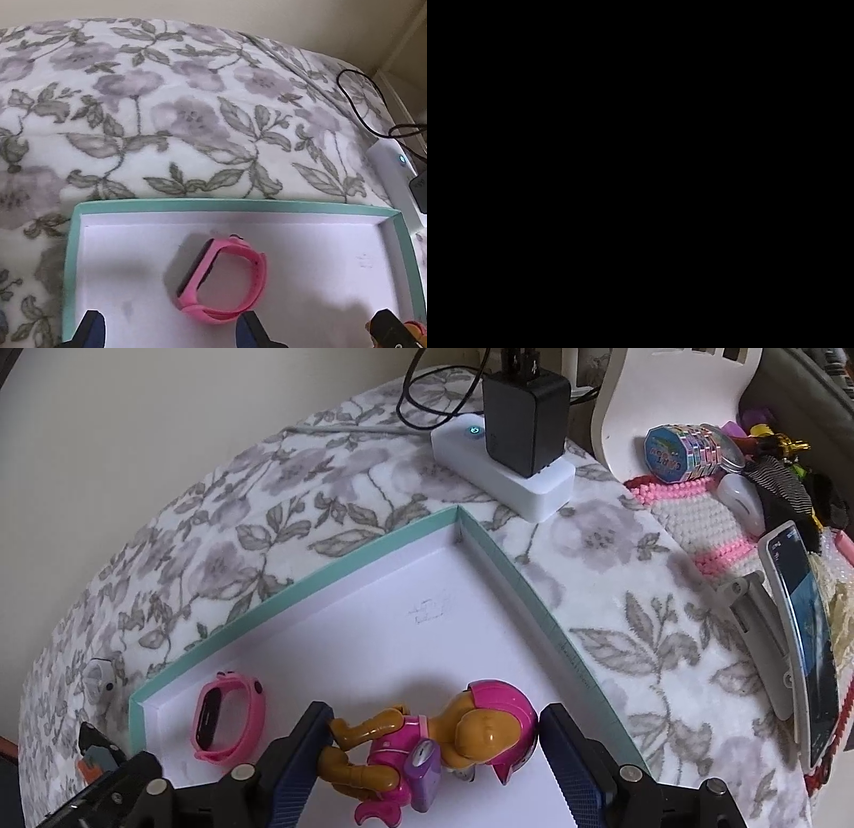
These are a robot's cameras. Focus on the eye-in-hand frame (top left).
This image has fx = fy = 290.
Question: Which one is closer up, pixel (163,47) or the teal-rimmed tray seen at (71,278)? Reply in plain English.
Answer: the teal-rimmed tray seen at (71,278)

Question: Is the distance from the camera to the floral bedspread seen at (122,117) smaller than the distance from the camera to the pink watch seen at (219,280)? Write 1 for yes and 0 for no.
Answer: 0

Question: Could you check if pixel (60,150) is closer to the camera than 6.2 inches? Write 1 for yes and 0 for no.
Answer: 0

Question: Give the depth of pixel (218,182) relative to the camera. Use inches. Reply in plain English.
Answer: It's roughly 9.4 inches from the lens.

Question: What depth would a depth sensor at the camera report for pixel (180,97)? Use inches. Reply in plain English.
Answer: 11.2 inches or so.

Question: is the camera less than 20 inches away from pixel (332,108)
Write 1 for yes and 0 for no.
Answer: 1

